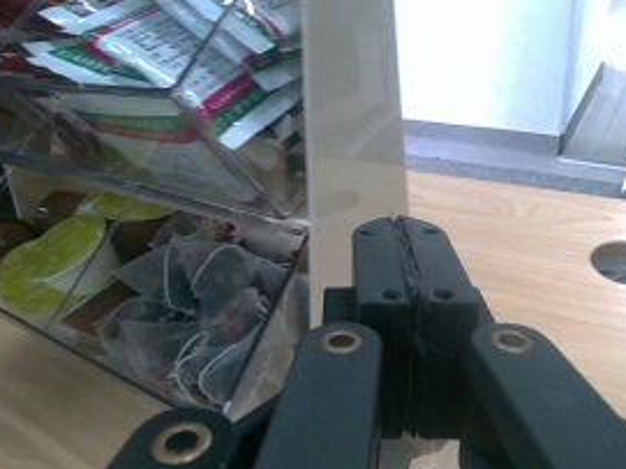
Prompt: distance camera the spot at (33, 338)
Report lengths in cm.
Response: 39.5

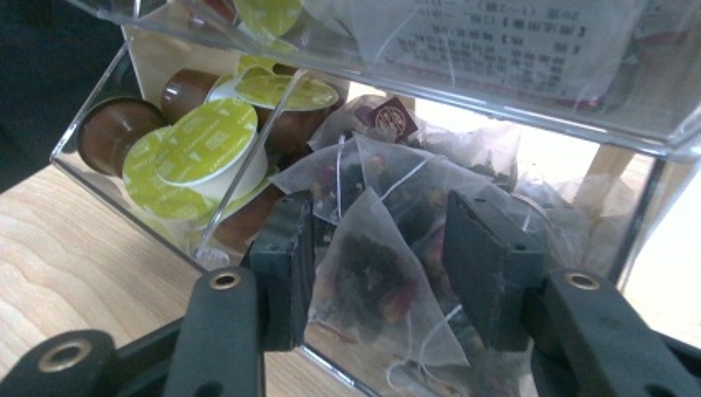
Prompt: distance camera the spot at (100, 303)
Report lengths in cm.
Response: 22.2

